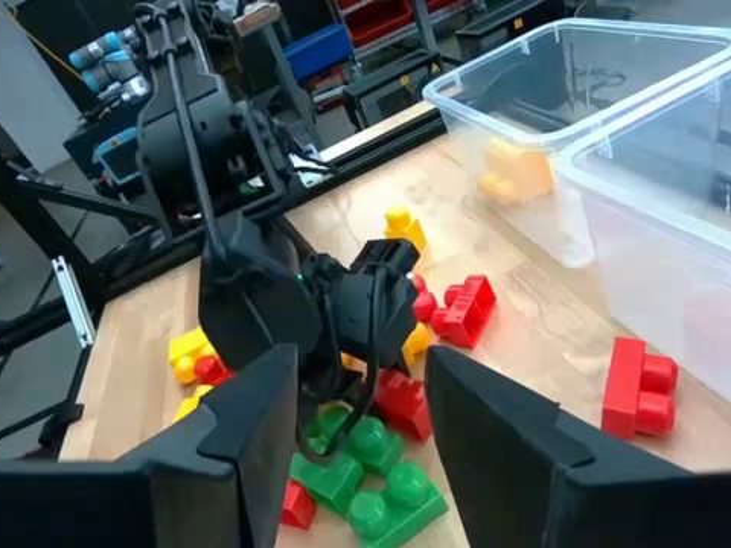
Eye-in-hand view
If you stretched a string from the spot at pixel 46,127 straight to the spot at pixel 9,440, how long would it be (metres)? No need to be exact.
3.9 m
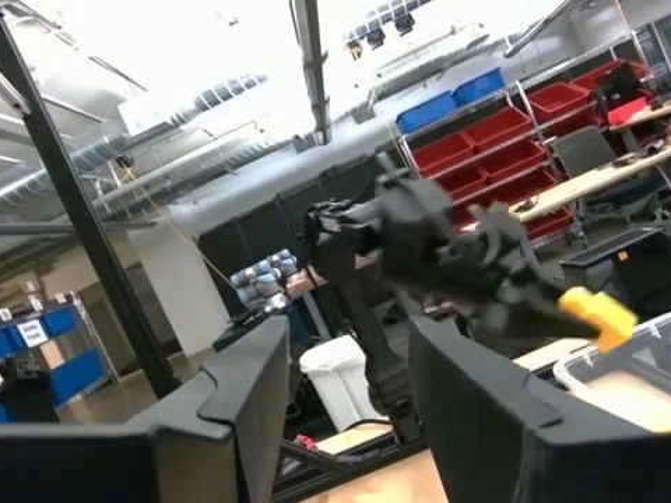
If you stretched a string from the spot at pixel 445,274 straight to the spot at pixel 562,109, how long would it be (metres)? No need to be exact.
4.4 m
